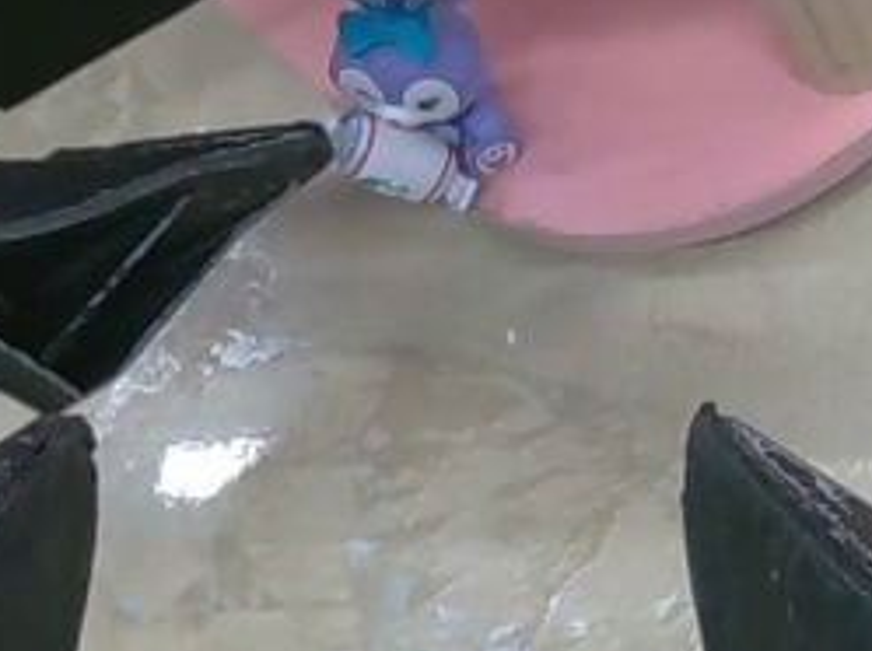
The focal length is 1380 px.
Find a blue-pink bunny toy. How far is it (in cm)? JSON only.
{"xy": [411, 50], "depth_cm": 30.7}
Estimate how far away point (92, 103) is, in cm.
45.6
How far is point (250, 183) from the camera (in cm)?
30.0
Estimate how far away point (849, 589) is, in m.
0.095
